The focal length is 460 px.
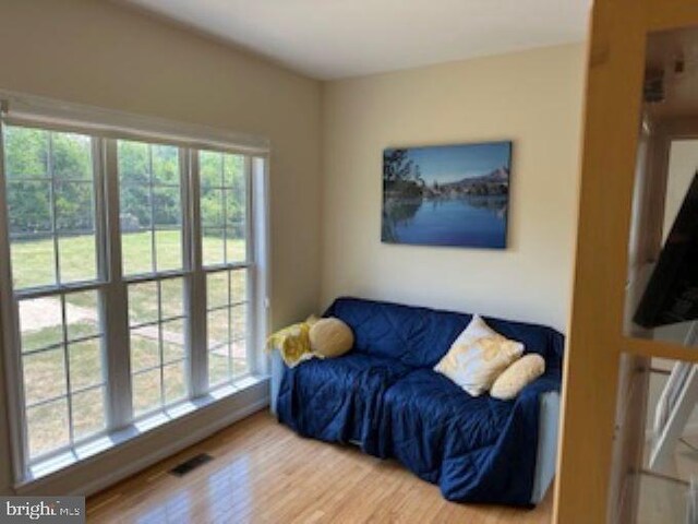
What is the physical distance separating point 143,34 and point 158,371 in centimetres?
198

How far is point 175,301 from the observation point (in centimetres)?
295

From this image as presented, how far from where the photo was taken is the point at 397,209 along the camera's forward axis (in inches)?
140

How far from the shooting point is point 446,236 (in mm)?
3371

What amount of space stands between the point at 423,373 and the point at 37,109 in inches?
102

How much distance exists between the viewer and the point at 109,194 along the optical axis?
2.50 metres

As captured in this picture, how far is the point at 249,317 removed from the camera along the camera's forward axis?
3496mm

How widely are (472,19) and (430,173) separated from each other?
43.0 inches

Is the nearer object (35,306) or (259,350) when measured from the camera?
(35,306)

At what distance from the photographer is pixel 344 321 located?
361cm

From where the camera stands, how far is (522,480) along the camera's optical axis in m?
2.41

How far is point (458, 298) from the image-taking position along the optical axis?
3.42 metres

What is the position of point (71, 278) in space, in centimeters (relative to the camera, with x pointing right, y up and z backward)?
(-146, -9, -242)

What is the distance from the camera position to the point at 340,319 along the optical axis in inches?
143

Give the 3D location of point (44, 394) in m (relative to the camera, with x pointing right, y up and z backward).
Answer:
(-1.56, -0.68, -2.36)

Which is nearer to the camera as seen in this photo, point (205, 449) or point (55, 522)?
point (55, 522)

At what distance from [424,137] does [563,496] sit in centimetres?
313

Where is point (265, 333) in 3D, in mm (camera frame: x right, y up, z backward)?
(-646, -553, -3553)

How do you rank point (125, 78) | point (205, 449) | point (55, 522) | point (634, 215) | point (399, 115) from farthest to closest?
point (399, 115)
point (205, 449)
point (125, 78)
point (55, 522)
point (634, 215)

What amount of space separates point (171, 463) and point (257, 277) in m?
1.36

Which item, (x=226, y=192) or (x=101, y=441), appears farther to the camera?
(x=226, y=192)

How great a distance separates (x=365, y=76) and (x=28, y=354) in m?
2.92

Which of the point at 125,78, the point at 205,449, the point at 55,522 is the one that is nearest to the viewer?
the point at 55,522
